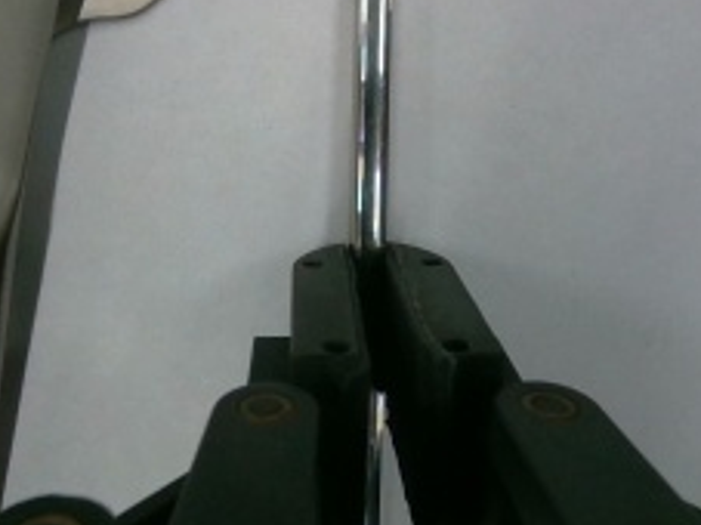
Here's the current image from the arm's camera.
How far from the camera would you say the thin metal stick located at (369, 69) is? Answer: Approx. 10.0 cm.
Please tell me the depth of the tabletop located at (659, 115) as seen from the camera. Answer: Approx. 10.5 cm.
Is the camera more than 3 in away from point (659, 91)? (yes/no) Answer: Yes.
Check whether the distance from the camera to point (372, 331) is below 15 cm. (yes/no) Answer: Yes.
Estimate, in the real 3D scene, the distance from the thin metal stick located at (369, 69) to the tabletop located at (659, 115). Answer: Approx. 4.5 cm.
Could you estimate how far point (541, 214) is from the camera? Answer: Approx. 10.8 cm.
